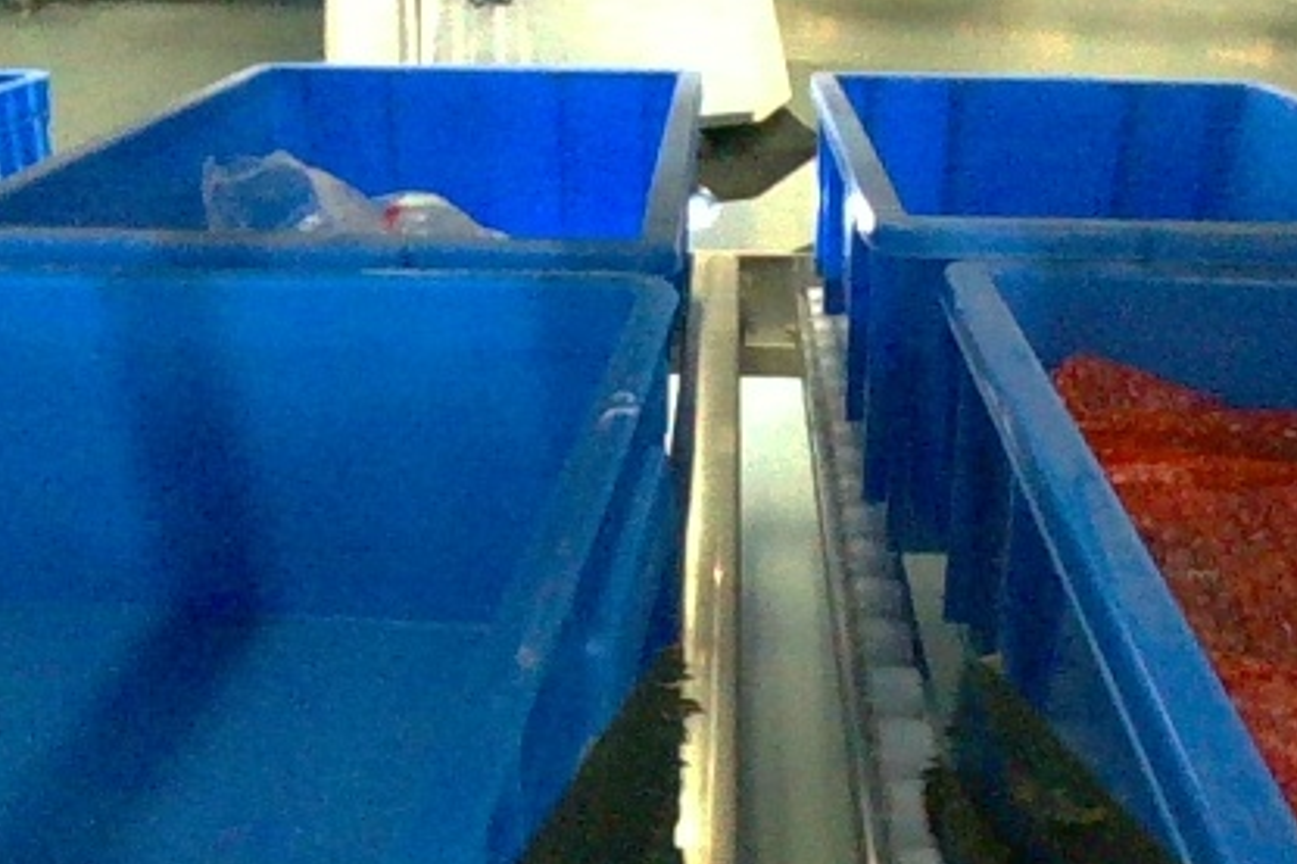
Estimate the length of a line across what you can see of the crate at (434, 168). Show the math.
Physical size ≈ 35.8 cm
Endpoints: (53, 160), (695, 174)
Size in pixels = √((695 − 53)² + (174 − 160)²) = 642 px
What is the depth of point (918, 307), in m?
0.58
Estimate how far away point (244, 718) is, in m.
0.51
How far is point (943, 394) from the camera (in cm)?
58.1
